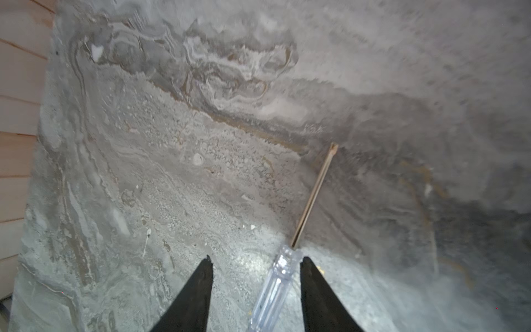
the screwdriver at [268, 307] left-right relation to gripper - right
